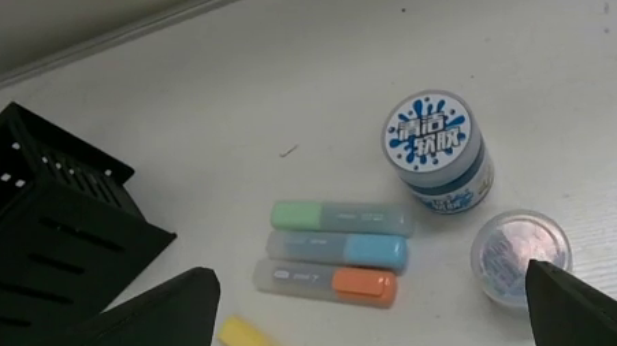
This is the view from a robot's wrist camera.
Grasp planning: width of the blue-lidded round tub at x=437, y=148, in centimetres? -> Best guess: 5.9 centimetres.
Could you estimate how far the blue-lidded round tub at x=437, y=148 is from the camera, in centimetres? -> Depth: 34.5 centimetres.
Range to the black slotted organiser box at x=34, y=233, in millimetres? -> The depth is 390 millimetres.
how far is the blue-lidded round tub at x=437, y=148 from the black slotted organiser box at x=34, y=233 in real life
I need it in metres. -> I'd say 0.298 metres.
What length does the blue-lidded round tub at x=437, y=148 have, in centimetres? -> That's around 8.8 centimetres.
